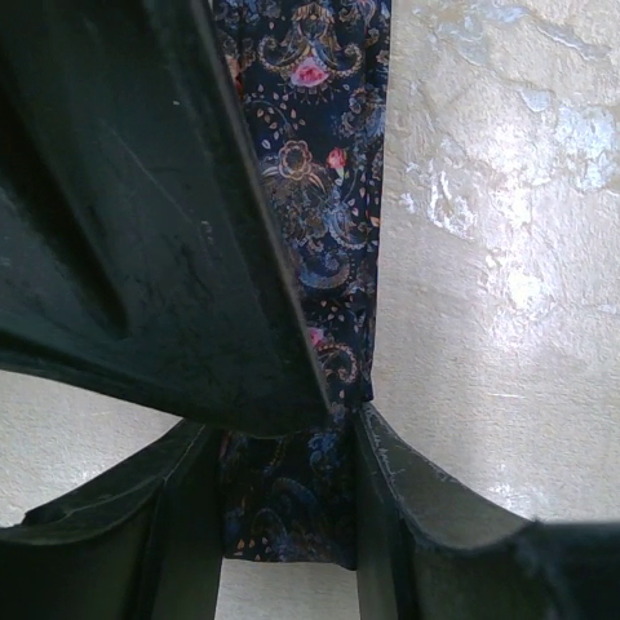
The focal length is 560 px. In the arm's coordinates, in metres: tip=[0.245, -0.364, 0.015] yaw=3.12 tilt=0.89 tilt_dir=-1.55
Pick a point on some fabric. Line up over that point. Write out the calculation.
Fabric: at (305, 45)
Where the gripper would land: (292, 401)
Gap right in the picture: about 0.003 m
Gap up in the picture: about 0.094 m
Picture right, in the arm's axes = (cos(yaw), sin(yaw)) = (cos(3.12), sin(3.12)) = (-1.000, 0.022)
Picture up, in the arm's axes = (-sin(yaw), cos(yaw)) = (-0.022, -1.000)
Move = gap right * picture right + gap up * picture up = 0.003 * (-1.000, 0.022) + 0.094 * (-0.022, -1.000) = (-0.005, -0.094) m
Goal = tip + move = (0.245, -0.364) + (-0.005, -0.094) = (0.240, -0.458) m
Length of the move = sqrt((-0.005)^2 + (-0.094)^2) = 0.094 m
Already lined up (within 0.02 m)? 0.094 >= 0.02, so no
